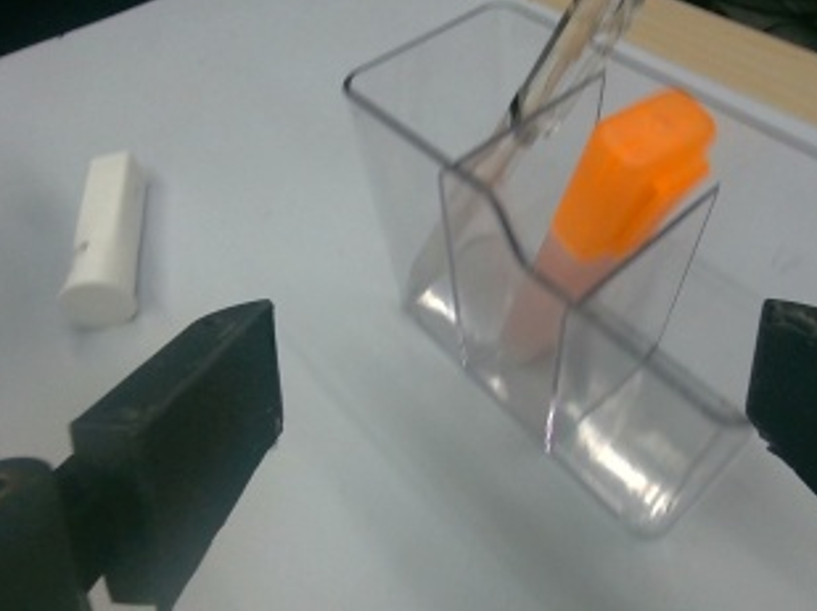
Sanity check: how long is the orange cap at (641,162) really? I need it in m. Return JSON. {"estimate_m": 0.041}
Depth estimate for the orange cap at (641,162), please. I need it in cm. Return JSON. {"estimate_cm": 10.9}
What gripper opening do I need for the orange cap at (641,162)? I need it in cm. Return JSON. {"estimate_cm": 2.1}
